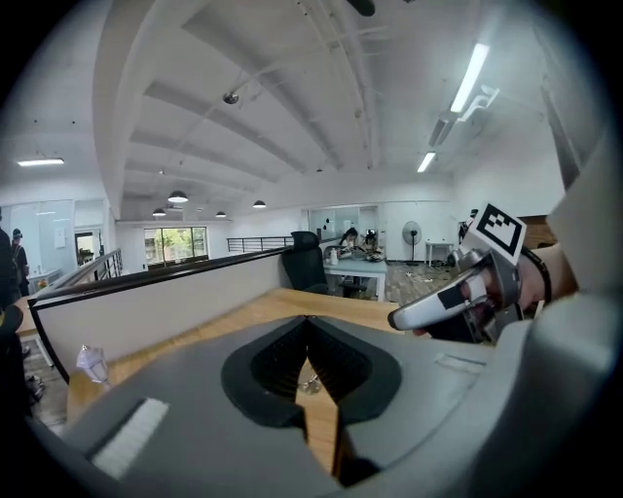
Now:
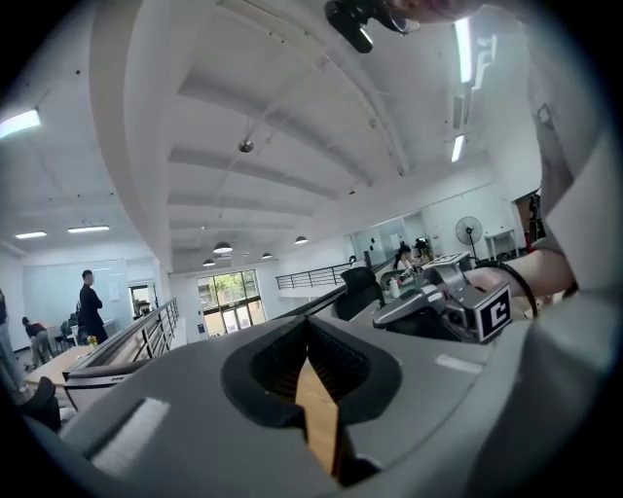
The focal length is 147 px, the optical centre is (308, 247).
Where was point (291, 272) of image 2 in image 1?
[243, 236]
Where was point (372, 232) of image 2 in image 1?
[328, 213]
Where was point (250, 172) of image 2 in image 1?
[225, 124]
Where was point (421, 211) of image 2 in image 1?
[377, 206]
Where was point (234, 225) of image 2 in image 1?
[192, 175]
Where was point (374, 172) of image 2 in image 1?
[345, 158]
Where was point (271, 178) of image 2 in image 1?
[244, 135]
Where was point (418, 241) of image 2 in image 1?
[369, 232]
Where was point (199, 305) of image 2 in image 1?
[143, 259]
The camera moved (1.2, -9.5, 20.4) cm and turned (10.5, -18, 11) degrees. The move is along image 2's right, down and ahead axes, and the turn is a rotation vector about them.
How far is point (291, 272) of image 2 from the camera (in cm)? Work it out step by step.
Match in image 1: (243, 236)
Lens distortion: small
Corrected for the turn = (243, 236) rotated by (-10.5, 18, -11) degrees = (294, 270)
Disparity in x = 294 − 291 = 3 px, too small to triangulate
Depth ≈ 722.0 cm
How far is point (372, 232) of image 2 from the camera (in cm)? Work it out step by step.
Match in image 1: (328, 213)
Lens distortion: small
Corrected for the turn = (328, 213) rotated by (-10.5, 18, -11) degrees = (372, 231)
Disparity in y = 231 − 232 = -1 px, too small to triangulate
Depth ≈ 601.4 cm
